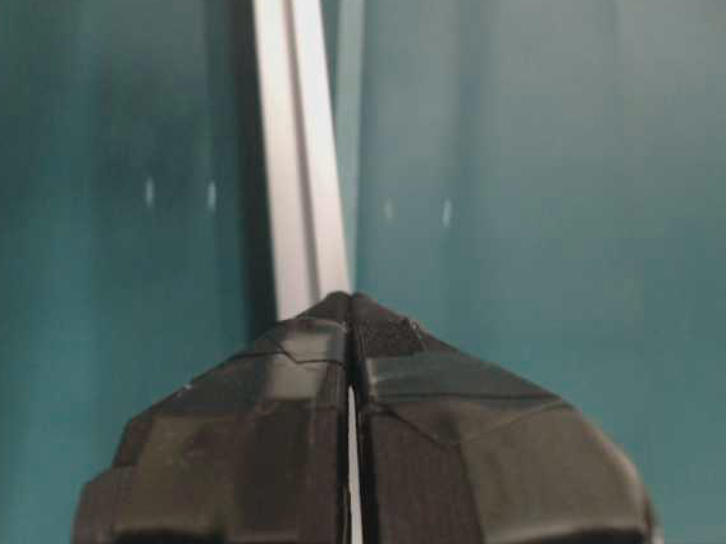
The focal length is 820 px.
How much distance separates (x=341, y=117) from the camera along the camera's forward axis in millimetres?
453

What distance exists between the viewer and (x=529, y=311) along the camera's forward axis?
1.388 feet

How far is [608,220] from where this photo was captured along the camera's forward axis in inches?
17.54

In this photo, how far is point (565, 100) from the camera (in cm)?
47.1

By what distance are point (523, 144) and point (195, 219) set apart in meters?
0.19

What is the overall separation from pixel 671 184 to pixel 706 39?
0.11 m

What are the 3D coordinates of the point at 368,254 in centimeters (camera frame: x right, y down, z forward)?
(0.3, -0.9, 43.0)

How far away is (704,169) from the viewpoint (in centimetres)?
46.4

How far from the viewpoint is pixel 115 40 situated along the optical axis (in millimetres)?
456

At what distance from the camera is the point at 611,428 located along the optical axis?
0.41 metres

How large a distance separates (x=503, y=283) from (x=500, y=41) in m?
0.15

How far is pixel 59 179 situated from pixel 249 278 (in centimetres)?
11.3

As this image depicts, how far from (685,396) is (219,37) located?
319 mm

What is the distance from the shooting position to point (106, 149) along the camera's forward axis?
43.4 cm

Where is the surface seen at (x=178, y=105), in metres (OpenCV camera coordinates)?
(-0.101, -0.091, 0.447)

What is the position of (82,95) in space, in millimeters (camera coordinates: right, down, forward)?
(-153, -96, 443)

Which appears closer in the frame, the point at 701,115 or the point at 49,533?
the point at 49,533

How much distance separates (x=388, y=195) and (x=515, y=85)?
0.10 meters

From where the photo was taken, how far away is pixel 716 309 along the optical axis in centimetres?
43.4
